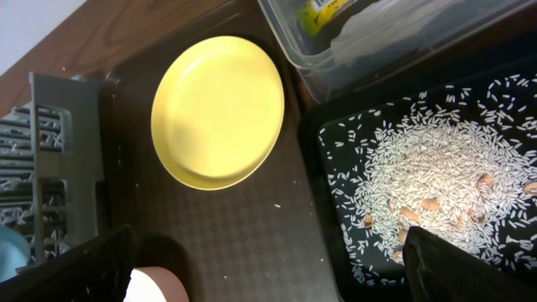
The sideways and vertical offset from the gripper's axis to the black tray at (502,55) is 20.0 cm right and 4.9 cm up.
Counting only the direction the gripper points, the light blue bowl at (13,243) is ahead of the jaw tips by 17.7 cm.
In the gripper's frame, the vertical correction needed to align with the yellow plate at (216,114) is 2.9 cm down.
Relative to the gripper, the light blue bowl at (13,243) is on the left.
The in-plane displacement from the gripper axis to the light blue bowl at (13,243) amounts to 30.7 cm left and 16.9 cm down.
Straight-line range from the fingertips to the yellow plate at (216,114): 26.1 cm.
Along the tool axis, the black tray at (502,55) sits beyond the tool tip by 17.2 cm.
